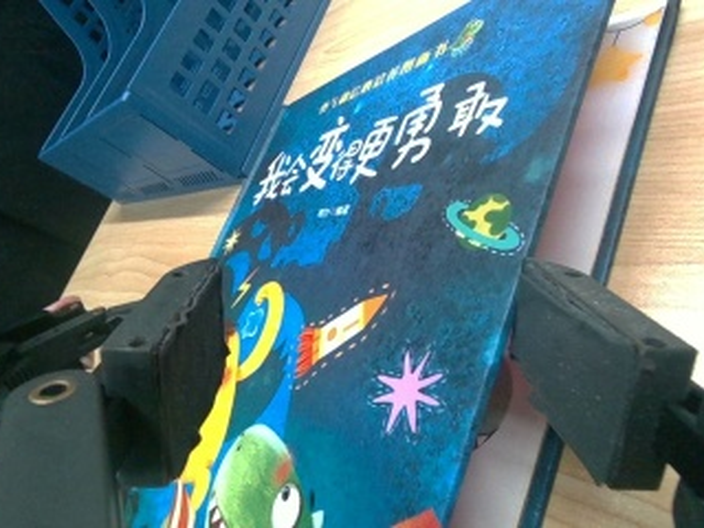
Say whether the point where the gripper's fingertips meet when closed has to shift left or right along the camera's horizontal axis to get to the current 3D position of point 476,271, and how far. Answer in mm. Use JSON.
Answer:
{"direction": "right", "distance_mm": 26}

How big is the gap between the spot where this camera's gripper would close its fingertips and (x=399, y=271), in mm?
34

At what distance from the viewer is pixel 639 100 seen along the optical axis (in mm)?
147

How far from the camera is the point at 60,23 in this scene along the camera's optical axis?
457 millimetres

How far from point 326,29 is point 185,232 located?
0.18 meters

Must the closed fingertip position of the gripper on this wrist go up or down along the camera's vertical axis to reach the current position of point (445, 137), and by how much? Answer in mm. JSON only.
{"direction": "up", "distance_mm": 51}

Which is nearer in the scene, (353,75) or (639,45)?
(639,45)

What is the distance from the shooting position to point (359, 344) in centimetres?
13.8

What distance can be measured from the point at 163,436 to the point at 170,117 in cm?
25.9

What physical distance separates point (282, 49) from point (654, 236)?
292 mm

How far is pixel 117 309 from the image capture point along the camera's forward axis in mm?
273

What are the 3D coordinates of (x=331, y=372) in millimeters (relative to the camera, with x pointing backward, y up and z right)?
(-142, -32, -6)

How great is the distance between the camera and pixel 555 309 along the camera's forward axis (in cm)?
8.3

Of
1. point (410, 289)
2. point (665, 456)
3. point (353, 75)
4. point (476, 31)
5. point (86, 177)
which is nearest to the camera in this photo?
point (665, 456)

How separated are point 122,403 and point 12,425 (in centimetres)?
1.4

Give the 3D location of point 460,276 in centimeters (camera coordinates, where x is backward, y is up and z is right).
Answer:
(-11.6, -0.3, 2.6)

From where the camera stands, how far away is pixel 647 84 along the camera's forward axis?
0.15 metres

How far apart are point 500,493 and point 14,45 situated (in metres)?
1.30

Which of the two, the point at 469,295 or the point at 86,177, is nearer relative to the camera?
the point at 469,295

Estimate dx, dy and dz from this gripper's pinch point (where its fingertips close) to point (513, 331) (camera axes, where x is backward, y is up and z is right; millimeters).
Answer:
(14, -7, 30)

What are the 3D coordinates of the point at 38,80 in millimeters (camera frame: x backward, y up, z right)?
(-1050, 421, -718)

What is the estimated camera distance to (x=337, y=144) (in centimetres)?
22.8

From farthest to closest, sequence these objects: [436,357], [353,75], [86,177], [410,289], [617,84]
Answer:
[86,177], [353,75], [617,84], [410,289], [436,357]

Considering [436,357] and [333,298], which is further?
[333,298]

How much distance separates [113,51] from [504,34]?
37.7 centimetres

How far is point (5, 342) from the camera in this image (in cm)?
22.1

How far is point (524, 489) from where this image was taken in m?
0.11
